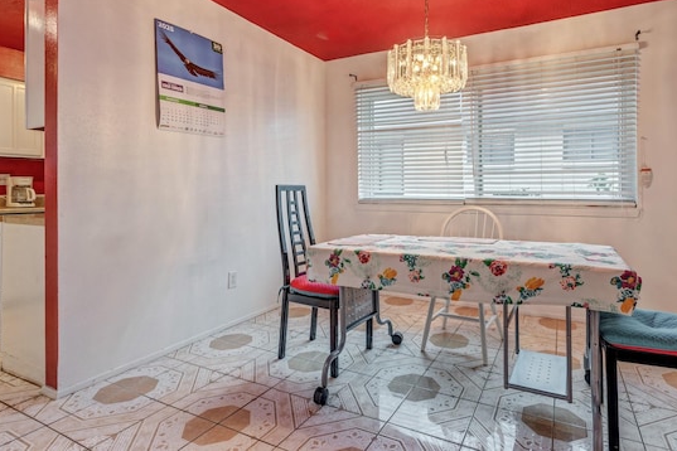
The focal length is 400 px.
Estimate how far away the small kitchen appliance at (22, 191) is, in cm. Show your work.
Edges: (21, 176), (21, 207)
Real span: about 29.5 cm
Span in the image = 207 - 176 = 31 px
Depth = focal length * real span / span in the image = 400 * 29.5 / 31 = 380.6 cm
